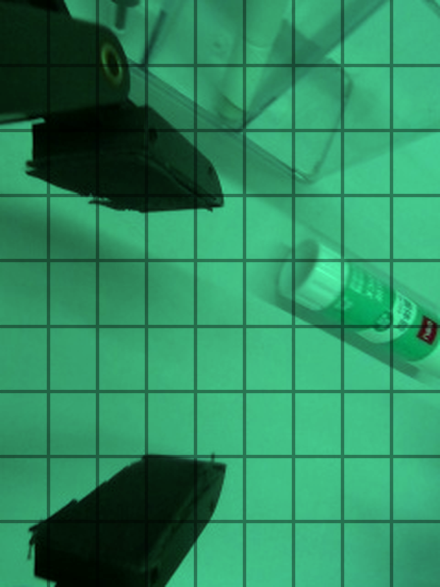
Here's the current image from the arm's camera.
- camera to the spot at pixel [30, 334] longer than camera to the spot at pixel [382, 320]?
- no
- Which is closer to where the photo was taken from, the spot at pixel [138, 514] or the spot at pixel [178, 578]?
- the spot at pixel [138, 514]
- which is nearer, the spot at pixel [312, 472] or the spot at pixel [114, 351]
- the spot at pixel [114, 351]
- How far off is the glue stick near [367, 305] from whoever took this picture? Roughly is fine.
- roughly 15 cm
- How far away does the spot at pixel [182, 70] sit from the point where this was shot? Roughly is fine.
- roughly 15 cm
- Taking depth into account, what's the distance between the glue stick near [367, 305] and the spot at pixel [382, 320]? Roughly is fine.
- roughly 1 cm
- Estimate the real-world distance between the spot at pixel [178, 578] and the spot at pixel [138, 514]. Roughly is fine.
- roughly 10 cm
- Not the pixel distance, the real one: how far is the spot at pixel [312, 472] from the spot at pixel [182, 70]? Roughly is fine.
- roughly 17 cm
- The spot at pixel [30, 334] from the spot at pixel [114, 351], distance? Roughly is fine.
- roughly 3 cm
